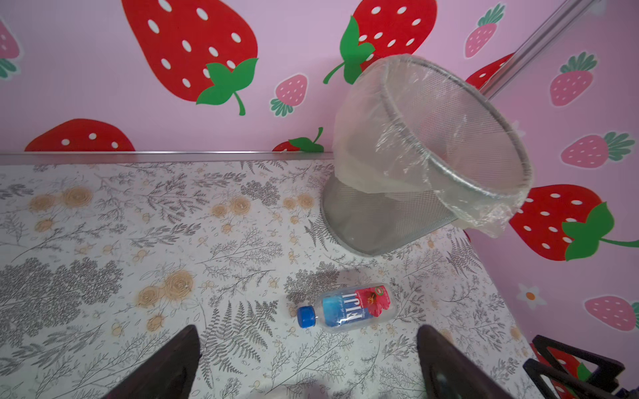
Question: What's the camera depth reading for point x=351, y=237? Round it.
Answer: Approx. 18in.

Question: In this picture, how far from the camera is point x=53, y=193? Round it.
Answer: Approx. 14in.

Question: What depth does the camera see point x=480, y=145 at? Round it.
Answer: Approx. 15in.

